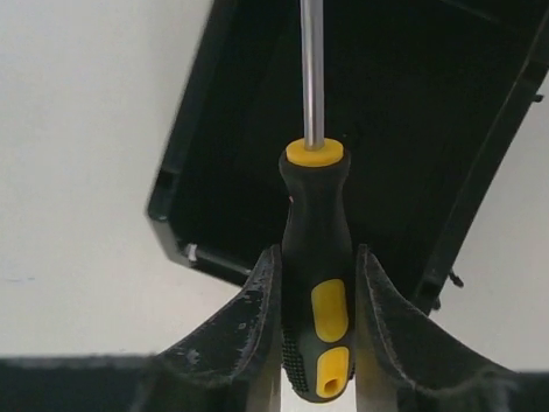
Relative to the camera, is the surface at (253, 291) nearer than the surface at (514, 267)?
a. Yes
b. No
a
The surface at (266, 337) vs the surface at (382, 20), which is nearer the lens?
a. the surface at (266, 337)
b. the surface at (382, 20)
a
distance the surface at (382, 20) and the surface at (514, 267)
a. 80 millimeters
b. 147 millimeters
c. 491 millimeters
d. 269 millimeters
b
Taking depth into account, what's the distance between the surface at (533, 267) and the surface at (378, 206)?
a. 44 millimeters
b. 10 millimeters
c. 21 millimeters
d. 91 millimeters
d
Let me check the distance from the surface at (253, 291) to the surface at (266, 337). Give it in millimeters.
24 millimeters
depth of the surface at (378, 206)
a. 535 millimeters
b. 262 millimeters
b
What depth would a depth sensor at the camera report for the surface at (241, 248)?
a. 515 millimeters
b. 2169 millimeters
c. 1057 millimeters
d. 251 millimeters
d
